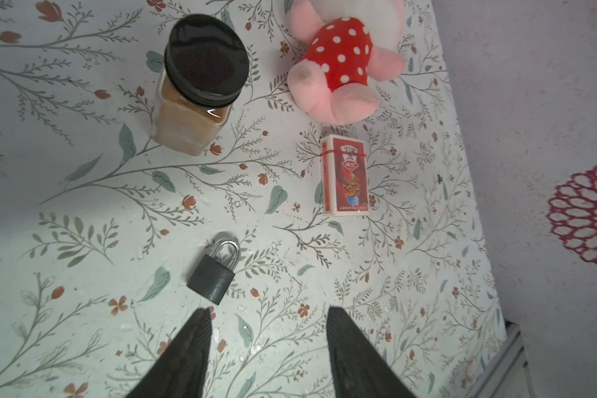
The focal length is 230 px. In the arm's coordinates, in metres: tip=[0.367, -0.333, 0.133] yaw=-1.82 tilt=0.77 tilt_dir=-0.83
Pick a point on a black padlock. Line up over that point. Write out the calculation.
Black padlock: at (213, 274)
Going straight down, the gripper lands at: (201, 272)
Gap right in the image ≈ 0.010 m
Gap up in the image ≈ -0.002 m
Image right, in the arm's axes = (cos(yaw), sin(yaw)) = (cos(-1.82), sin(-1.82)) = (-0.247, -0.969)
Image up, in the arm's axes = (-sin(yaw), cos(yaw)) = (0.969, -0.247)
Move = gap right * image right + gap up * image up = 0.010 * (-0.247, -0.969) + (-0.002) * (0.969, -0.247) = (-0.004, -0.009) m
Goal = tip + move = (0.367, -0.333) + (-0.004, -0.009) = (0.363, -0.342) m
Distance to move = sqrt((-0.004)^2 + (-0.009)^2) = 0.010 m
Lined up before moving (within 0.02 m)? 0.010 < 0.02, so yes
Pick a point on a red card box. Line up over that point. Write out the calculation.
Red card box: at (345, 175)
Going straight down, the gripper lands at: (201, 272)
Gap right in the image ≈ 0.161 m
Gap up in the image ≈ 0.092 m
Image right, in the arm's axes = (cos(yaw), sin(yaw)) = (cos(-1.82), sin(-1.82)) = (-0.247, -0.969)
Image up, in the arm's axes = (-sin(yaw), cos(yaw)) = (0.969, -0.247)
Move = gap right * image right + gap up * image up = 0.161 * (-0.247, -0.969) + 0.092 * (0.969, -0.247) = (0.049, -0.179) m
Goal = tip + move = (0.367, -0.333) + (0.049, -0.179) = (0.416, -0.512) m
Distance to move = sqrt(0.049^2 + (-0.179)^2) = 0.186 m
Lined up before moving (within 0.02 m)? 0.186 >= 0.02, so no
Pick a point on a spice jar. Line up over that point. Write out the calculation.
Spice jar: at (204, 73)
Going straight down, the gripper lands at: (201, 272)
Gap right in the image ≈ -0.023 m
Gap up in the image ≈ 0.109 m
Image right, in the arm's axes = (cos(yaw), sin(yaw)) = (cos(-1.82), sin(-1.82)) = (-0.247, -0.969)
Image up, in the arm's axes = (-sin(yaw), cos(yaw)) = (0.969, -0.247)
Move = gap right * image right + gap up * image up = -0.023 * (-0.247, -0.969) + 0.109 * (0.969, -0.247) = (0.111, -0.005) m
Goal = tip + move = (0.367, -0.333) + (0.111, -0.005) = (0.478, -0.338) m
Distance to move = sqrt(0.111^2 + (-0.005)^2) = 0.111 m
Lined up before moving (within 0.02 m)? 0.111 >= 0.02, so no
